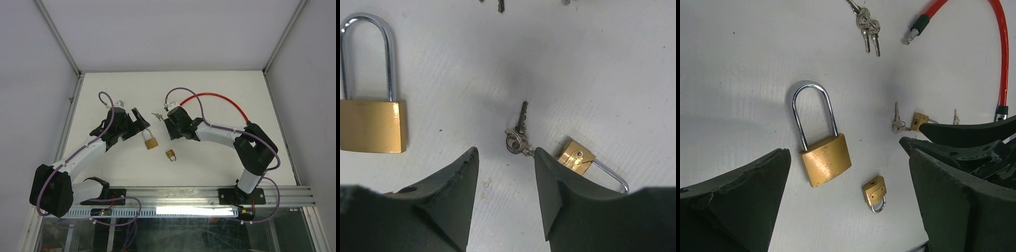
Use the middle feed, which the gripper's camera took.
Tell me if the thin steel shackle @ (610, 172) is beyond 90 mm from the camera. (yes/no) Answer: Yes
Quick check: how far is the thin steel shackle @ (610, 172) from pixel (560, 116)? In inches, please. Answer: Around 2.7 in.
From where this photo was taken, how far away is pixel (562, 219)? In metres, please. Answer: 0.076 m or so.
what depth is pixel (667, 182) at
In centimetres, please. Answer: Looks like 18.4 cm.
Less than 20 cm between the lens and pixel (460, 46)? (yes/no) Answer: Yes
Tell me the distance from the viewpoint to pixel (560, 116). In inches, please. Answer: Estimated at 7.0 in.
